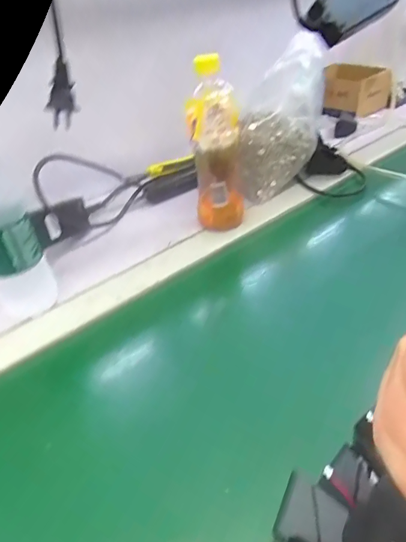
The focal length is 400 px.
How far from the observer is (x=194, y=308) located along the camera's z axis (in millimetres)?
858

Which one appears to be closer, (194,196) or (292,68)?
(292,68)

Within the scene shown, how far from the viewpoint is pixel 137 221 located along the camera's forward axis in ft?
2.165

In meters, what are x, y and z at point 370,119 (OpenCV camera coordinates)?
(0.341, -0.309, 0.818)

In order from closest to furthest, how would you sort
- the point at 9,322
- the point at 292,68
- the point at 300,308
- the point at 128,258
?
the point at 9,322 → the point at 292,68 → the point at 128,258 → the point at 300,308

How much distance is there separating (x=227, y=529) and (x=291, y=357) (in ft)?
1.294

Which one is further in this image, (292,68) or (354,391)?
(354,391)

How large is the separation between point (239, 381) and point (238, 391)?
2.7 centimetres

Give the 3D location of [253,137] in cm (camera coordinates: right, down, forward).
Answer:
(7.6, -20.2, 60.9)

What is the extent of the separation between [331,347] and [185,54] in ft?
2.267

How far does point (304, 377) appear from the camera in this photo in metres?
0.882

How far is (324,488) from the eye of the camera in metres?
0.255

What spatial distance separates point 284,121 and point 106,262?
36.2cm

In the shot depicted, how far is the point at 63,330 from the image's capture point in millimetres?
454

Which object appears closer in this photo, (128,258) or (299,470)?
(128,258)

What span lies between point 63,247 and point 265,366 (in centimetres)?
53.4

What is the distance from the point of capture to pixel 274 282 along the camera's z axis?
800mm

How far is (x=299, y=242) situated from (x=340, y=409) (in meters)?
0.409

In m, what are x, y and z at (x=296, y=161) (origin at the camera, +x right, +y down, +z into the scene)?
(0.143, -0.168, 0.614)

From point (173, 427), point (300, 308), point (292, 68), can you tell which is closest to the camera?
point (292, 68)

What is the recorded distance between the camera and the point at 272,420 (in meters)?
0.928

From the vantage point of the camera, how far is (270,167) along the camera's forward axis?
60.9 cm

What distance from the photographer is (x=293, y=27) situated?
0.538 m
